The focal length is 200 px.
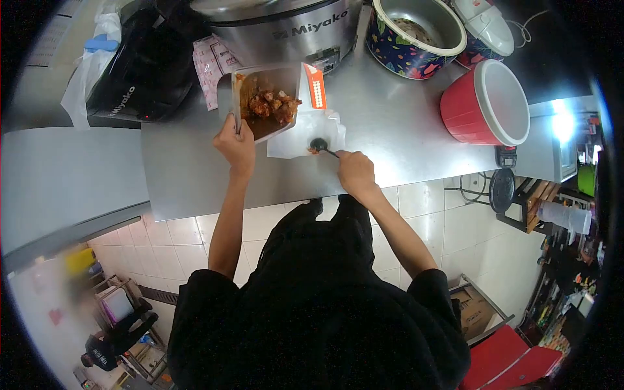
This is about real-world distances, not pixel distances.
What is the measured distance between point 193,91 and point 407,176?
718 millimetres

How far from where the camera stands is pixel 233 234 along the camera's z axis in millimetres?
372

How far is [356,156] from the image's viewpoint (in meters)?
0.366

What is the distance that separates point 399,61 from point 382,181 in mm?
345

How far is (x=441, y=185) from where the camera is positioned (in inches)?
47.93

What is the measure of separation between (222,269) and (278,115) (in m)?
0.350

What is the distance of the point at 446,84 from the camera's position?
44.7 cm

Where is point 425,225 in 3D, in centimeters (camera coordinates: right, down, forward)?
(90.6, 21.6, 129.6)

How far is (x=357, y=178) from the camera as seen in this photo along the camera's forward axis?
351 mm

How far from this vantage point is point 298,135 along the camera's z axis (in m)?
0.519

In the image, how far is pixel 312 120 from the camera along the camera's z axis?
522mm

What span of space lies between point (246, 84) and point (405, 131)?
0.450 metres

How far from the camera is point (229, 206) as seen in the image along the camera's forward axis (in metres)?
0.354

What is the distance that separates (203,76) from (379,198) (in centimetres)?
61.6

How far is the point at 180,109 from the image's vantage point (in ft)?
1.748

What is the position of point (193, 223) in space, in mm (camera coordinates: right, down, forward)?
(-925, 227, 1480)

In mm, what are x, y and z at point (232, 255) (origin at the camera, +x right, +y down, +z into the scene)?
(-148, 119, 378)
